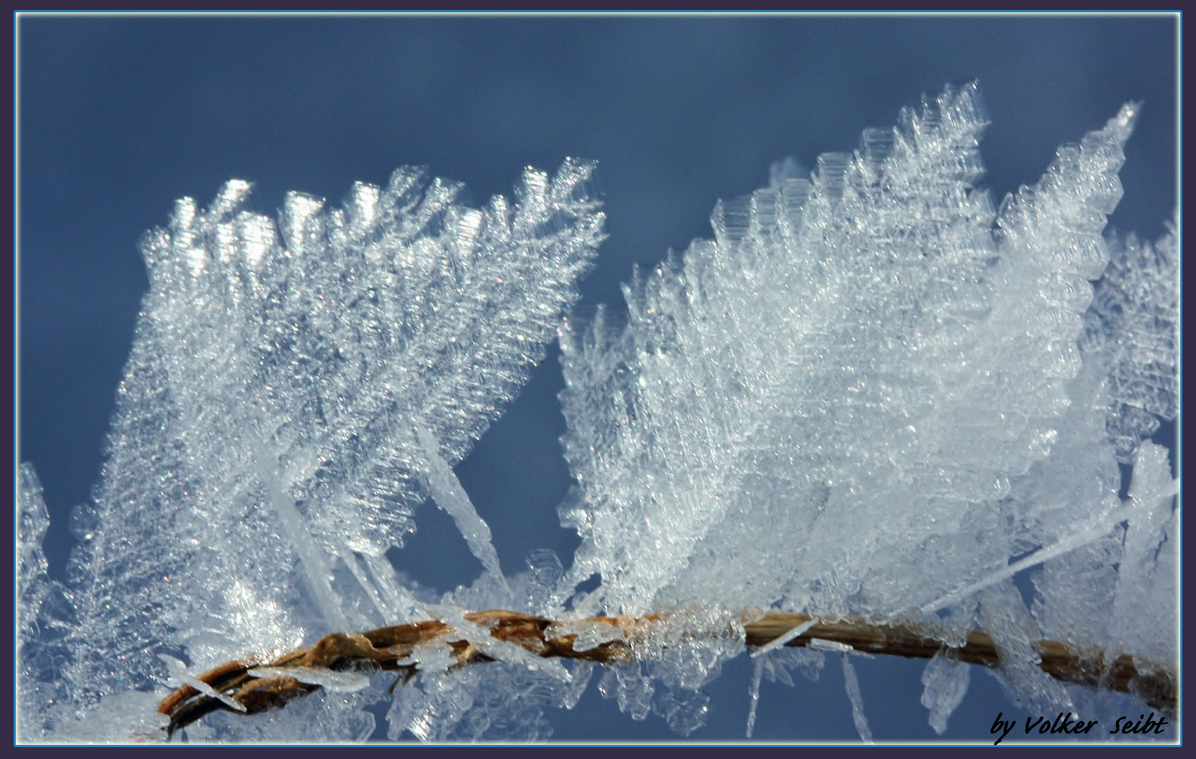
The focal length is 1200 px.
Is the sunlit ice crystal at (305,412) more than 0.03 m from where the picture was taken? yes
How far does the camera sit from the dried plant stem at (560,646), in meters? 0.04 m
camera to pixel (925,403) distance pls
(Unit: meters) 0.04 m
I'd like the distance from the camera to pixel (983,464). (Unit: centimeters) 4 cm
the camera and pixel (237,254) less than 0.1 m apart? yes
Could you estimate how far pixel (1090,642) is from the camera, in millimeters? 44 mm
